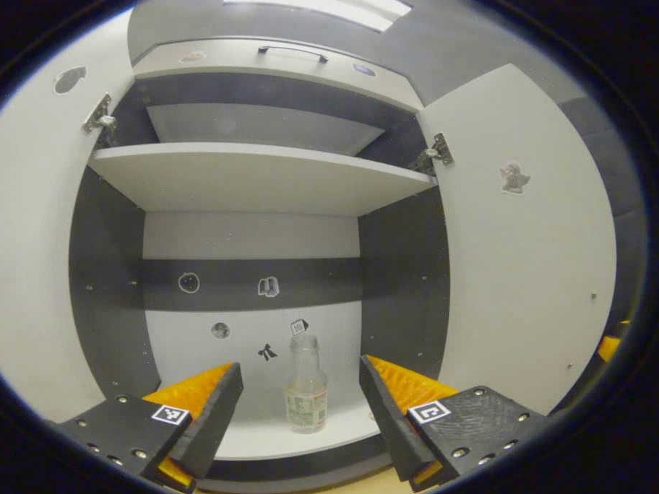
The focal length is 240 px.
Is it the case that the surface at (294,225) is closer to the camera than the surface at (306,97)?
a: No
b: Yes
a: No
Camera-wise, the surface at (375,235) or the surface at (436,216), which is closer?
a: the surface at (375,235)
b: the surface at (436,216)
b: the surface at (436,216)
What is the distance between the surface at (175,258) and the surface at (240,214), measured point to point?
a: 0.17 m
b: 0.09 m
a: 0.17 m
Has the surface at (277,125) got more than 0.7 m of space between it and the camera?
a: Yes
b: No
b: No
